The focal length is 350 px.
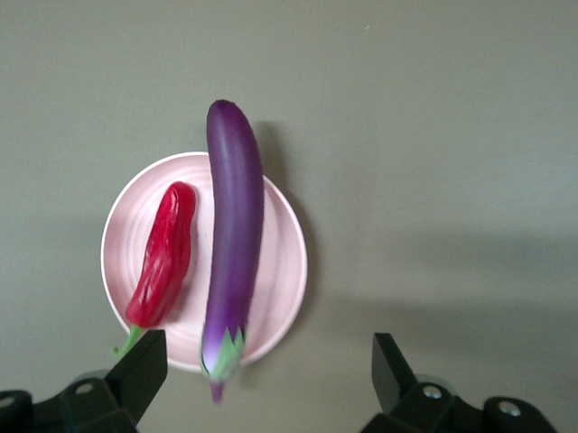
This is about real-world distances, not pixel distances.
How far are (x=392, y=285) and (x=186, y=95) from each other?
0.26 m

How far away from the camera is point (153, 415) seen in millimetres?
356

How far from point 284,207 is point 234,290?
8.0 cm

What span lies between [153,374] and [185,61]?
29.8 centimetres

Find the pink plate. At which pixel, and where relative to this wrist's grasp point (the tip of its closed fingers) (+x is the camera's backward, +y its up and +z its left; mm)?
(287,271), offset (-149, 16, -7)

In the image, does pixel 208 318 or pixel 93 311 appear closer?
pixel 208 318

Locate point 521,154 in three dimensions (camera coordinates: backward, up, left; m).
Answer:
(-0.286, 0.054, -0.189)

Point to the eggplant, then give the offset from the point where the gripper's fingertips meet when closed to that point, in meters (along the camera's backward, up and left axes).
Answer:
(232,243), offset (-0.100, 0.045, 0.034)

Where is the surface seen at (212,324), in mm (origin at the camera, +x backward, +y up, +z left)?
(-275, -82, 62)

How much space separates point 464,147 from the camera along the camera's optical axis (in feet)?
0.96

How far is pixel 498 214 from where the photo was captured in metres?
0.29

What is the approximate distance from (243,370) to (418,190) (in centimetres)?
23.4

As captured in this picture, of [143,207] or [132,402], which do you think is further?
[143,207]

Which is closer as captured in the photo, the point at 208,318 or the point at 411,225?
the point at 208,318

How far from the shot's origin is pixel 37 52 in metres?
0.37

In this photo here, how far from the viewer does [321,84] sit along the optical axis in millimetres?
314

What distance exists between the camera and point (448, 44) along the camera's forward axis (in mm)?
293

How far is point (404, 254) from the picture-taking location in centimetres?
30.6

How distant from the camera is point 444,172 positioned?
11.71 inches
